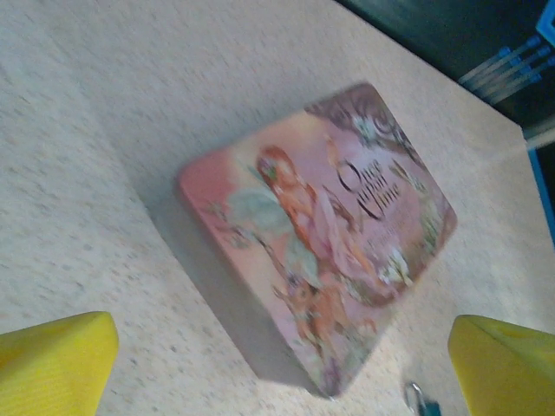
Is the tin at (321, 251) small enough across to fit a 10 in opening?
Yes.
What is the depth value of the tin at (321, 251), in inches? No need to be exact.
10
